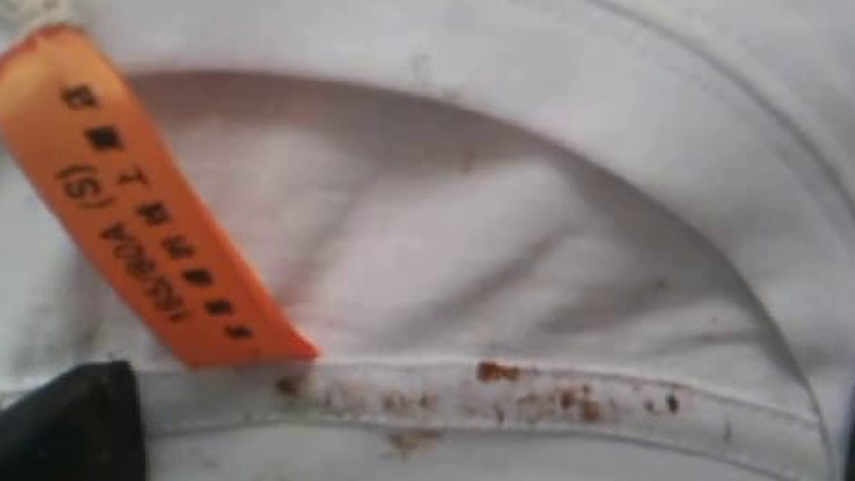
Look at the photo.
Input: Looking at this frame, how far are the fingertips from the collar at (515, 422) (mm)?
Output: Roughly 4 mm.
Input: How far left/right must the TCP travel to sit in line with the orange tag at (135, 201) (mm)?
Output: About 42 mm to the left, I think.
